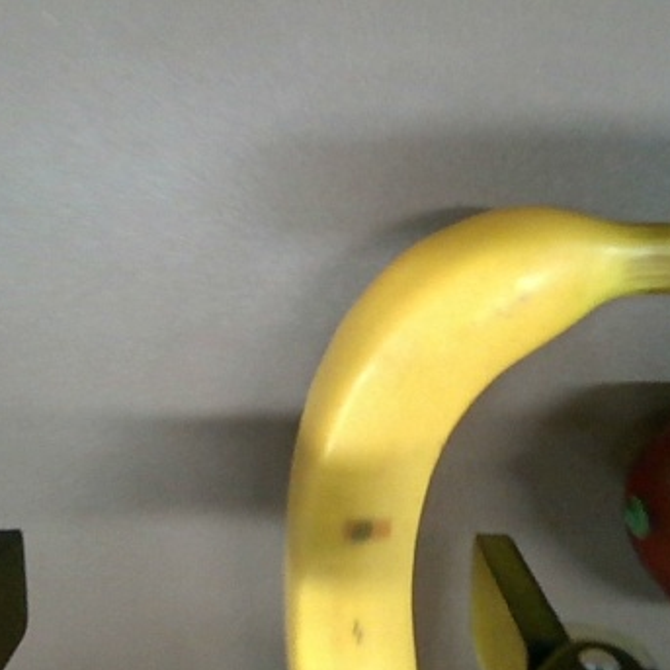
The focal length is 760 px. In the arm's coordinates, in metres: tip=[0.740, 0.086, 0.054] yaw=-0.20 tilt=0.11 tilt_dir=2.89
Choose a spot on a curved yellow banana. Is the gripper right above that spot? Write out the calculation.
Curved yellow banana: at (499, 280)
Spot straight below the gripper: (282, 480)
Offset right in the picture: about 0.057 m
Offset up in the picture: about 0.062 m
Picture right, in the arm's axes = (cos(yaw), sin(yaw)) = (cos(-0.20), sin(-0.20)) = (0.980, -0.199)
Picture up, in the arm's axes = (-sin(yaw), cos(yaw)) = (0.199, 0.980)
Move = offset right * picture right + offset up * picture up = 0.057 * (0.980, -0.199) + 0.062 * (0.199, 0.980) = (0.068, 0.049) m
Goal = tip + move = (0.740, 0.086) + (0.068, 0.049) = (0.808, 0.135) m
Length of the move = sqrt(0.068^2 + 0.049^2) = 0.084 m
Lined up (within 0.02 m)? 0.084 >= 0.02, so no
